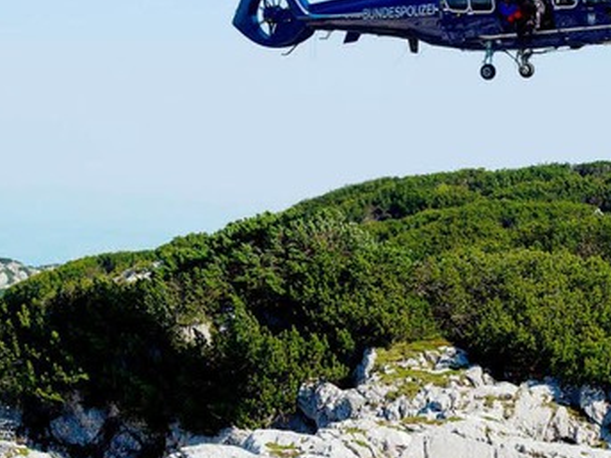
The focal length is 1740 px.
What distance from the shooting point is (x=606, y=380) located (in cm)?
5136

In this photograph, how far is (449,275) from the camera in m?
60.3

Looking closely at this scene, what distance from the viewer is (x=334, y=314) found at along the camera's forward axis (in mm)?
57369

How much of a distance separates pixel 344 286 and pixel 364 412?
24.2 ft

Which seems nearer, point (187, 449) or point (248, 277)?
point (187, 449)

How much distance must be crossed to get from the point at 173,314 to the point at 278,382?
538cm

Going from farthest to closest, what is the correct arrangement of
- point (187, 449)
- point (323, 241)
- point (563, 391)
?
point (323, 241) → point (563, 391) → point (187, 449)

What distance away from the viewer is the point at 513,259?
6235cm

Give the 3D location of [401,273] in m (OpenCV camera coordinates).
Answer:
(3.32, 1.53, 59.98)

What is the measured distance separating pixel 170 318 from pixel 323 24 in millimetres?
11631

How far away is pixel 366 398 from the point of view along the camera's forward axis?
174 ft

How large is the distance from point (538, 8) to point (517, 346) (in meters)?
11.1

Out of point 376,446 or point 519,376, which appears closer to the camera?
point 376,446

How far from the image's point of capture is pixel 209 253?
205 feet

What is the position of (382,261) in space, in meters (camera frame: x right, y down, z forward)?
(2.67, 1.12, 60.62)

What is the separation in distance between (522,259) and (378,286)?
6360 mm

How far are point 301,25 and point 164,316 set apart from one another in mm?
11232

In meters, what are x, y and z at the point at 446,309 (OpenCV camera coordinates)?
(4.73, 2.69, 58.46)

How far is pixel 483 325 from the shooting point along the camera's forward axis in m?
55.0

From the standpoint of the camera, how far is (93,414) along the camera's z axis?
58882mm

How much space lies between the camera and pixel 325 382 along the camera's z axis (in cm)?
5541

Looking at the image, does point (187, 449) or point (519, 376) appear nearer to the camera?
point (187, 449)

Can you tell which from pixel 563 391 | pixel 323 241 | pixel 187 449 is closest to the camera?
pixel 187 449
